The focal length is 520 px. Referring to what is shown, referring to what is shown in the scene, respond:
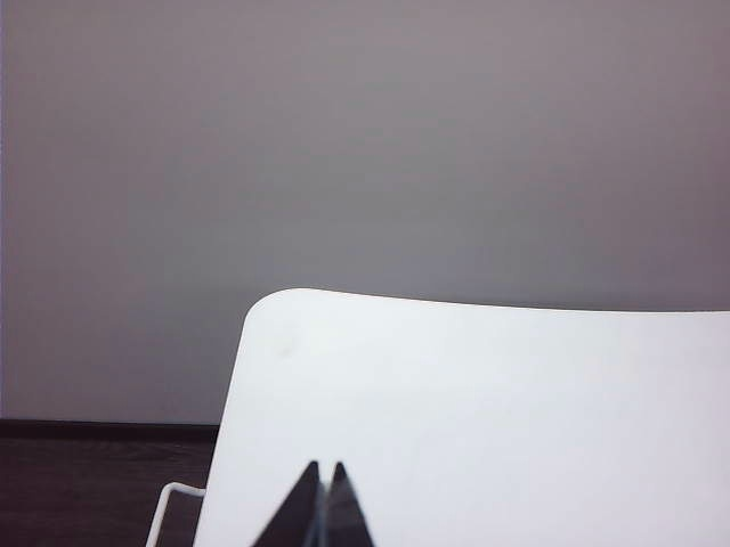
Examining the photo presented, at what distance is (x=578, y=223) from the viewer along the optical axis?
33.10 inches

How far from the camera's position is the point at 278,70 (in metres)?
0.712

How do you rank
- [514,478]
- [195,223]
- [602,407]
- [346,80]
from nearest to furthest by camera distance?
[514,478], [602,407], [346,80], [195,223]

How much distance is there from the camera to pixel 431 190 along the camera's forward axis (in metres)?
0.809

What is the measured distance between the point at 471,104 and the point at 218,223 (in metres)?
0.438

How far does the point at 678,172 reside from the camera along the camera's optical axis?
791 mm

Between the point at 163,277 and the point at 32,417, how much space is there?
51.9 centimetres

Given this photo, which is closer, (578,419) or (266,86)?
(578,419)

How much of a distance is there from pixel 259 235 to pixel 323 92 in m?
0.259

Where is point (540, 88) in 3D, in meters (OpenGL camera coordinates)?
(0.229, 0.259, -0.721)

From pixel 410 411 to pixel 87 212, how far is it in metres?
0.699

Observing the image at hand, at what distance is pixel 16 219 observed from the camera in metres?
0.843

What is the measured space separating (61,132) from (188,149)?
18.4 cm

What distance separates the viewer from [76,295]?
929mm

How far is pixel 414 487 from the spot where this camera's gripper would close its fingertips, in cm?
25.5

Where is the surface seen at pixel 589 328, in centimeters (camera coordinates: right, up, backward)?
(19.5, -4.9, -47.3)

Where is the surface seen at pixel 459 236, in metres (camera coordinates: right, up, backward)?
(0.140, 0.064, -0.856)

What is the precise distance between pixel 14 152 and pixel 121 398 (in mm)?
534

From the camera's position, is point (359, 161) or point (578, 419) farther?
point (359, 161)

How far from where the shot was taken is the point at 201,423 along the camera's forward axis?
3.679 feet

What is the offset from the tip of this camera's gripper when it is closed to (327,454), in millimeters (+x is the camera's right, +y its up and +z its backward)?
(-22, -81, -249)

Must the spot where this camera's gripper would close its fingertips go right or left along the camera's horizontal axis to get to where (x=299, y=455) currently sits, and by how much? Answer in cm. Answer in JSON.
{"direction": "left", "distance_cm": 4.0}

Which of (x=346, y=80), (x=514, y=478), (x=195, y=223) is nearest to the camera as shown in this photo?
(x=514, y=478)

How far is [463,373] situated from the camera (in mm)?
416

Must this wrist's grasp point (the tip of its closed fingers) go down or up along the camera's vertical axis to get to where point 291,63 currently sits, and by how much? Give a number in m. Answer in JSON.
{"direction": "up", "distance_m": 0.326}

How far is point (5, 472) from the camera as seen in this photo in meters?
1.073
